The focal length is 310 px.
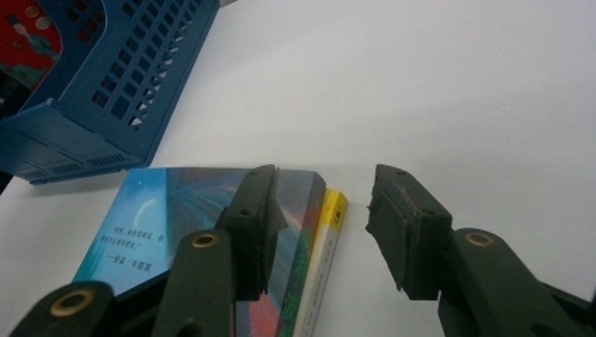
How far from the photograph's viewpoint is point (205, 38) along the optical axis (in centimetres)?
38.3

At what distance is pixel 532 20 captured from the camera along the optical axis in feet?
0.594

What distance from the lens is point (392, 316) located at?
139 mm

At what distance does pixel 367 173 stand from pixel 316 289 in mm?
72

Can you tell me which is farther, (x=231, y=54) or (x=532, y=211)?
(x=231, y=54)

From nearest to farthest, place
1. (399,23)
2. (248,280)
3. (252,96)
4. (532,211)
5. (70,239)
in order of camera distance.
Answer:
(248,280)
(532,211)
(399,23)
(252,96)
(70,239)

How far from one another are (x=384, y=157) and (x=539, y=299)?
13.4 centimetres

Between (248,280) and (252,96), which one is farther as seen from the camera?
(252,96)

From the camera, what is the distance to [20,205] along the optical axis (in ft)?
1.312

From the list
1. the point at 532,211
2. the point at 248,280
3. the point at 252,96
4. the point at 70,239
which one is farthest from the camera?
the point at 70,239

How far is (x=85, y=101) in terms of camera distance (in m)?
0.252

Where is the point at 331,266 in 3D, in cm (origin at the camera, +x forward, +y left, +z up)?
(16.4, -1.8, -5.2)

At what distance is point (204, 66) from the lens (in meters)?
0.347

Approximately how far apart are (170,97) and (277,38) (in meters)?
0.131

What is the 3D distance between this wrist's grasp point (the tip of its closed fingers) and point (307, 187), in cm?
4.5

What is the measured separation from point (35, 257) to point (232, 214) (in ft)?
1.183

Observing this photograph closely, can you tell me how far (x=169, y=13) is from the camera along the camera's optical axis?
1.116 ft

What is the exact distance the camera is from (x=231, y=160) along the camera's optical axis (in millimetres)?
245

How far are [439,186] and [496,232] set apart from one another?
34mm

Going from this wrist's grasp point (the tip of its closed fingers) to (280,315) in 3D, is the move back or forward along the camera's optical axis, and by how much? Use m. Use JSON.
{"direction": "forward", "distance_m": 0.020}

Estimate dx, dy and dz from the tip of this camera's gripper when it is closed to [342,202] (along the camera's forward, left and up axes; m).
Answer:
(0.059, -0.016, -0.012)

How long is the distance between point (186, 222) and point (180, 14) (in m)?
0.283

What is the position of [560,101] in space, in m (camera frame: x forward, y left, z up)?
(0.151, -0.131, 0.033)

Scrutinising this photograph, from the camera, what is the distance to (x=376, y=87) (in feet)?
0.695

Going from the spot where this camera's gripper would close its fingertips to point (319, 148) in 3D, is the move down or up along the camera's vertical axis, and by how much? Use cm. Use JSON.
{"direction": "up", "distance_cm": 2.1}

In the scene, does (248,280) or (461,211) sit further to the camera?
(461,211)

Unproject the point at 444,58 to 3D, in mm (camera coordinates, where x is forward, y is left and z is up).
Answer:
(197, -95, 72)
